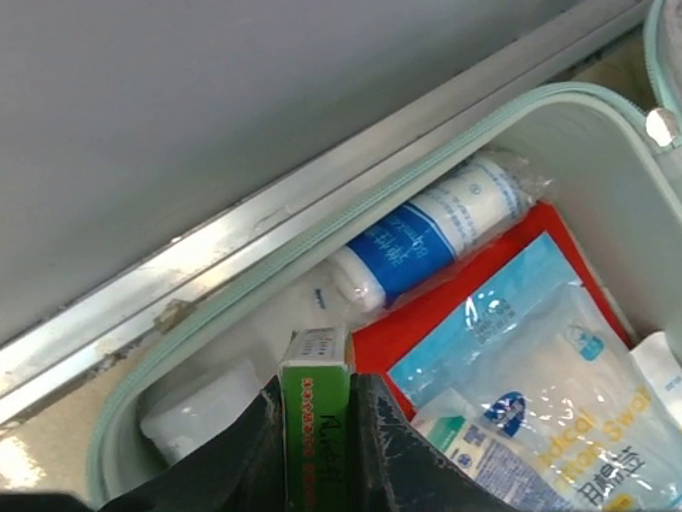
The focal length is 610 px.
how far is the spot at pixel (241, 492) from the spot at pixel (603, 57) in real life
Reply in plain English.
Approximately 31.6 centimeters.
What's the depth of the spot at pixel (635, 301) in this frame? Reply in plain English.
Roughly 27.3 centimeters from the viewpoint.
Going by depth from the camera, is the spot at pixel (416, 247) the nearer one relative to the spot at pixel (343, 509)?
no
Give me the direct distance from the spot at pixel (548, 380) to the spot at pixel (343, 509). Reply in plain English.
approx 15.4 centimeters
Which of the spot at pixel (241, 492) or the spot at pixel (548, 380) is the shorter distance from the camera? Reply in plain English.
The spot at pixel (241, 492) is in front.
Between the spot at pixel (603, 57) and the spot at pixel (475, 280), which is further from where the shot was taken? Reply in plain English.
Looks like the spot at pixel (603, 57).
